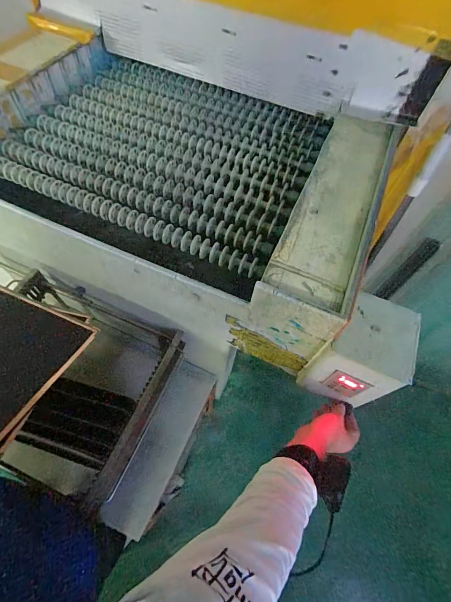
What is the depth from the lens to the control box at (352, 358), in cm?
56.0
